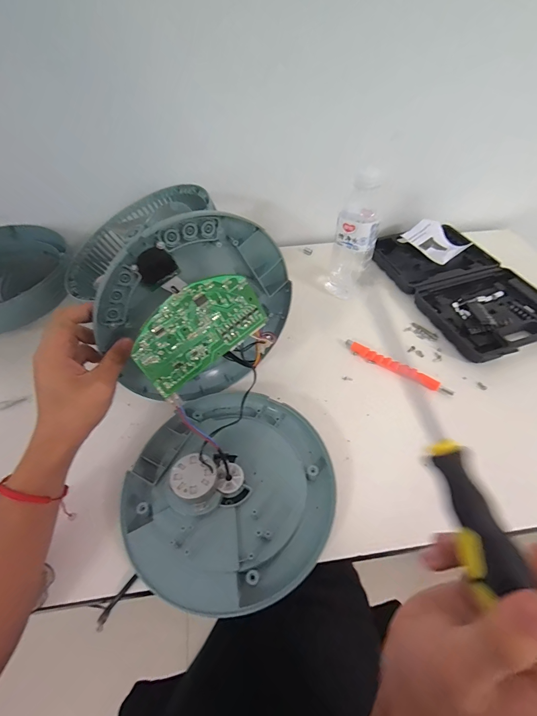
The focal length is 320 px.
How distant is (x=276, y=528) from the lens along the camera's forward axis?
0.342 metres

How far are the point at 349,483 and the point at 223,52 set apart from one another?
0.649 m

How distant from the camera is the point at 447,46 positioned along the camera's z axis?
601 millimetres

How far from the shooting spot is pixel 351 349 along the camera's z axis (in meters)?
0.514

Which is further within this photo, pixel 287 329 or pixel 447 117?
pixel 447 117

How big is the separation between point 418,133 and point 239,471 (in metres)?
0.797

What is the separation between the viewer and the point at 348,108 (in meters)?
0.633

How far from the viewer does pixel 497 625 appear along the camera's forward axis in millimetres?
153

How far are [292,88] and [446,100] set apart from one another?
0.343m

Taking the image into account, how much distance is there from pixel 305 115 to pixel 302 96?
3.2 cm

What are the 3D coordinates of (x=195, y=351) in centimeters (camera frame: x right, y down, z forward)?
(-7.7, -0.7, 33.2)

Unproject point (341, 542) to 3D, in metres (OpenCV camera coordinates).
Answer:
(0.081, 0.206, 0.354)

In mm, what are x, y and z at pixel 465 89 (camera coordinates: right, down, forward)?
(412, -561, 664)

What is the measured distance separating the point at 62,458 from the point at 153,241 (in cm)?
23.0

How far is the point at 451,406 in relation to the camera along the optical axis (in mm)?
452

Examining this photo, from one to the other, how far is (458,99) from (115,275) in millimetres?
798

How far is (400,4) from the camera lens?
1.776 ft

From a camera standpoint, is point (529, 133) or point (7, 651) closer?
point (7, 651)

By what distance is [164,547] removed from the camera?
1.075ft

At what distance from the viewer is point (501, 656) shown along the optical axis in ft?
0.489

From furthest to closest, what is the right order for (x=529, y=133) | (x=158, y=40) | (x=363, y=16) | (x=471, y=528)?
1. (x=529, y=133)
2. (x=363, y=16)
3. (x=158, y=40)
4. (x=471, y=528)

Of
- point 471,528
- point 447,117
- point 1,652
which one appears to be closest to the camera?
point 471,528

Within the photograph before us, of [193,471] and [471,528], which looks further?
[193,471]
